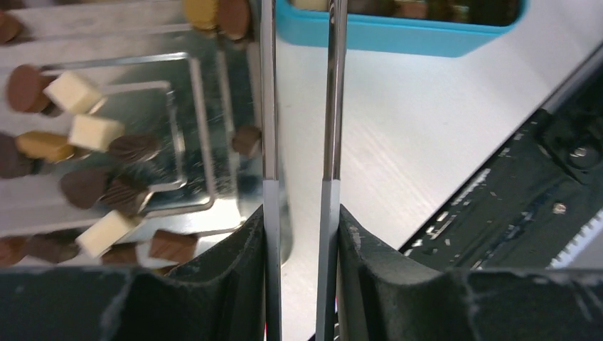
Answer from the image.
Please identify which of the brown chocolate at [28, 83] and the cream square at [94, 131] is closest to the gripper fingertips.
the cream square
